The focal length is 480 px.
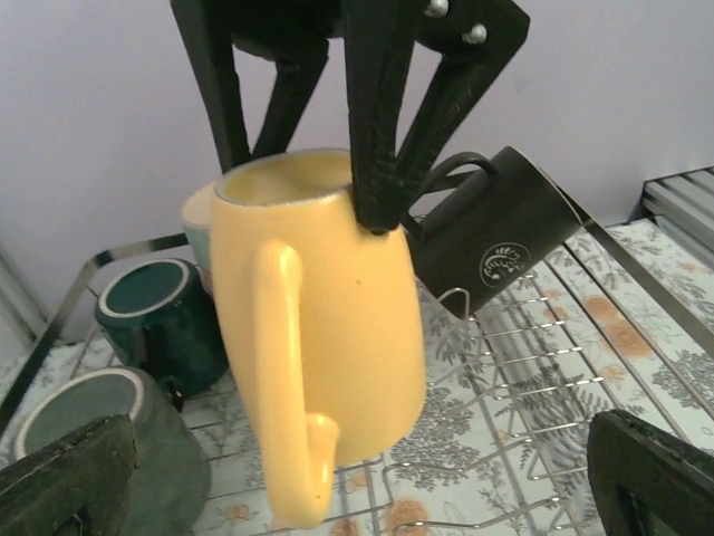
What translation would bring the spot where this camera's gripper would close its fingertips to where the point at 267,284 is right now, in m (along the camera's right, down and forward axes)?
(-0.026, -0.030, 0.043)

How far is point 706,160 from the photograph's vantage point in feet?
1.853

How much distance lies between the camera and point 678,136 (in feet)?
1.779

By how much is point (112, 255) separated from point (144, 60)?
6.86 inches

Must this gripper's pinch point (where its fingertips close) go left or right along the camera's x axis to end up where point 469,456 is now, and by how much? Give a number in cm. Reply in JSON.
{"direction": "right", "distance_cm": 7.7}

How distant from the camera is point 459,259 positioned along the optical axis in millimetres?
347

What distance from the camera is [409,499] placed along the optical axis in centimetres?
31.7

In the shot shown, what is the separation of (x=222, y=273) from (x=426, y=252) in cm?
22.1

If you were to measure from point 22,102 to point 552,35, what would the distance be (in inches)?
19.47

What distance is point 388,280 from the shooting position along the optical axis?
0.163 metres

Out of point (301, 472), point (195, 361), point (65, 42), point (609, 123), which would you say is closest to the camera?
point (301, 472)

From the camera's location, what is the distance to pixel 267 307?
0.137m

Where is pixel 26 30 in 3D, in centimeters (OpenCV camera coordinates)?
(-27.7, -19.9, 39.5)

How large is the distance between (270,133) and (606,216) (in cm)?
51.3

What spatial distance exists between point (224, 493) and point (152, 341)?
120 mm

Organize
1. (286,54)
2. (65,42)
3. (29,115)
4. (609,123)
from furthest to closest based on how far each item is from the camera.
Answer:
1. (609,123)
2. (29,115)
3. (65,42)
4. (286,54)

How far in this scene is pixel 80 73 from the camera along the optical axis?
419 millimetres

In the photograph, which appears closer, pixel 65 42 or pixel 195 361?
pixel 195 361

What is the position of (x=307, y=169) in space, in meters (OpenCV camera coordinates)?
(-0.019, -0.037, 0.179)

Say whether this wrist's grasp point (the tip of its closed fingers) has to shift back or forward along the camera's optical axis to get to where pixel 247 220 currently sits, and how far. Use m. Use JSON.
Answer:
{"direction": "forward", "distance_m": 0.050}

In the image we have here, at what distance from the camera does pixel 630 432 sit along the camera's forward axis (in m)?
0.081

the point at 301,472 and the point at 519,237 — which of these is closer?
the point at 301,472

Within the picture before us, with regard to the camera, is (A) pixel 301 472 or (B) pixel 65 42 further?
(B) pixel 65 42

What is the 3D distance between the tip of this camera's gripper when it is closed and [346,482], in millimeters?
264

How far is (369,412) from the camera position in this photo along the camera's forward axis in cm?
17.2

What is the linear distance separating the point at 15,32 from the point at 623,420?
19.95 inches

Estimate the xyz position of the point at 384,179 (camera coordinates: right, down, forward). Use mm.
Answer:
(8, -26, 142)
